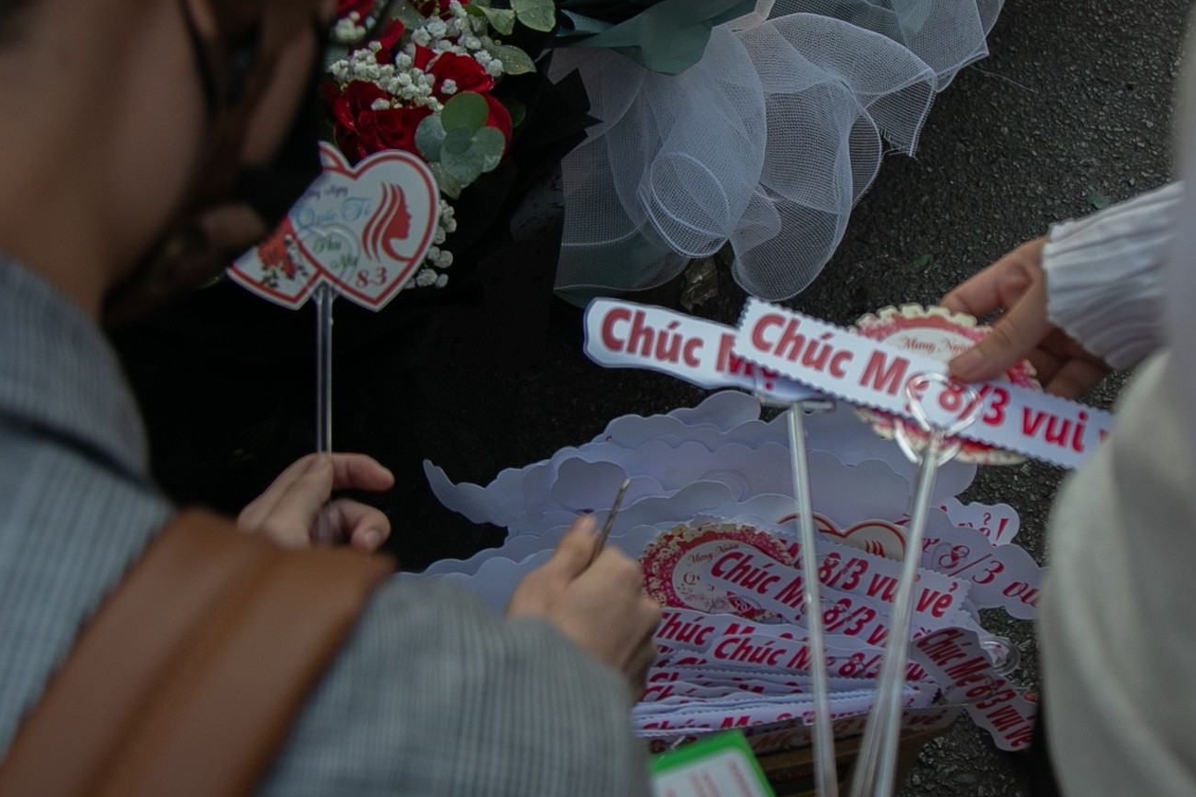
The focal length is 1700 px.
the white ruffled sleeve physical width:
8.5 cm
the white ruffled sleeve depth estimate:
89.5 cm
